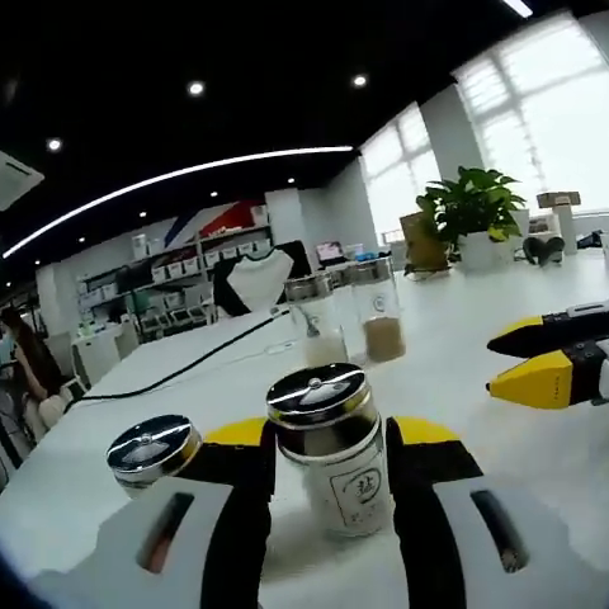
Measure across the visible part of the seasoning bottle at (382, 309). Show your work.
Physical span ≈ 5.0 cm
Endpoints: (358, 314), (398, 306)
Span in pixels = √((398 - 358)² + (314 - 306)²) = 41 px
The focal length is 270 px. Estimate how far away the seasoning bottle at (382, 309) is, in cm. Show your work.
Depth = focal length × physical span / span in pixels = 270 × 5.0 / 41 = 32.9 cm
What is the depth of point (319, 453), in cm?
8.9
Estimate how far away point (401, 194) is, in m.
3.445
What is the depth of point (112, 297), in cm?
381.1
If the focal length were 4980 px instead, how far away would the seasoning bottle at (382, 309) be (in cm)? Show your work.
Depth = focal length × physical span / span in pixels = 4980 × 5.0 / 41 = 607.3 cm
